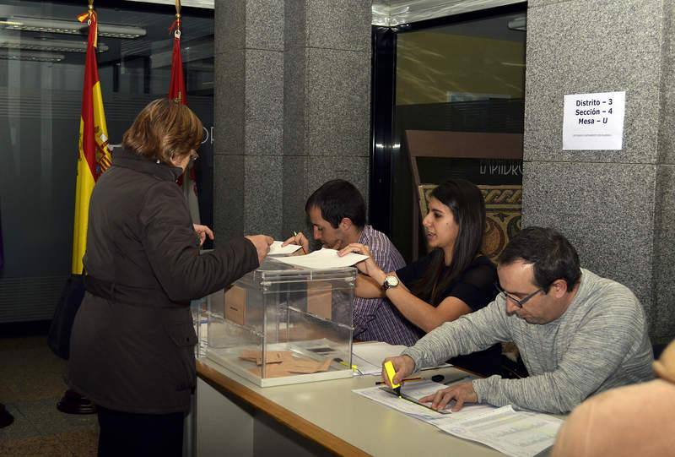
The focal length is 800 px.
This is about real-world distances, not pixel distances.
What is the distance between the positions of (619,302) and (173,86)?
3.59 metres

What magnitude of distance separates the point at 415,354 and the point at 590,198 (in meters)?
0.92

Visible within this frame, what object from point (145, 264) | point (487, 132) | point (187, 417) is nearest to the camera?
point (145, 264)

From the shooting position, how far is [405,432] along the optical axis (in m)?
2.03

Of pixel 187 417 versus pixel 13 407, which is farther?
pixel 13 407

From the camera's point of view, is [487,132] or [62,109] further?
[62,109]

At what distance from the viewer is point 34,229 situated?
19.2 ft

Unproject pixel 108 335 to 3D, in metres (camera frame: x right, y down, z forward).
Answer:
(-0.63, 0.30, 2.21)

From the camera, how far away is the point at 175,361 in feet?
7.36

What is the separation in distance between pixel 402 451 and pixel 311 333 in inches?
32.1

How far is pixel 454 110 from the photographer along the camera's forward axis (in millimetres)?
4629

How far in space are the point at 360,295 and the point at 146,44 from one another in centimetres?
335

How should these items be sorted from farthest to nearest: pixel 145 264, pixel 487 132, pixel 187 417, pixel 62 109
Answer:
pixel 62 109 → pixel 487 132 → pixel 187 417 → pixel 145 264

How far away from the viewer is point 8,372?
5258 millimetres

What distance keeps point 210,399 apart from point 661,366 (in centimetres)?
208

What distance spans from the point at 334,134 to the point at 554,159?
1.95 metres

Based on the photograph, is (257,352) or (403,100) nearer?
(257,352)

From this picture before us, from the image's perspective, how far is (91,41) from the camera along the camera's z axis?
4.78 metres

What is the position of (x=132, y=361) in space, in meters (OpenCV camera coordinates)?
(-0.56, 0.36, 2.20)

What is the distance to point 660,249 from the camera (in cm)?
270

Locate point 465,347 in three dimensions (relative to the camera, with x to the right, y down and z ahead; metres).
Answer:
(0.41, 0.38, 2.55)

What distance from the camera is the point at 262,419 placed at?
9.22ft

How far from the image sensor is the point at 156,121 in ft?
7.51
